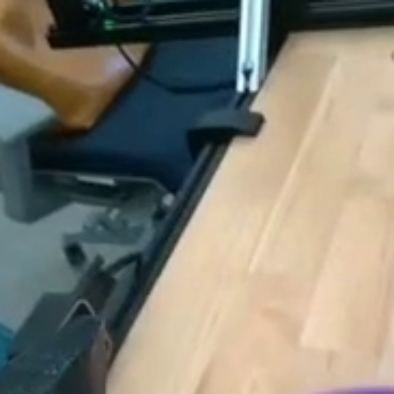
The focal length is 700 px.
Camera-wise, the spot at pixel (272, 367) or the spot at pixel (93, 175), which is closer?
The spot at pixel (272, 367)
What's the z-distance of the spot at pixel (5, 289) from the camera? Use millimeters. Say it as you would aloud.
One thousand eight hundred seventy millimetres
I'd like to know how much farther the spot at pixel (74, 80) is than the spot at pixel (272, 368) from where the camera is. Use millimeters. Say it as you would aloud.
Eight hundred seventeen millimetres
How far does the camera sit from the spot at pixel (224, 16)? Use millimeters. Say it as you would aloud.
Seven hundred six millimetres
Give me the direct distance from the spot at pixel (272, 367) to the spot at pixel (93, 175). Use millimeters. Say it as you would aloud.
Eight hundred seventy-one millimetres
Tell me the distance from the camera to the spot at pixel (272, 302). Use millimeters. Say it as you would aloud.
Four hundred six millimetres
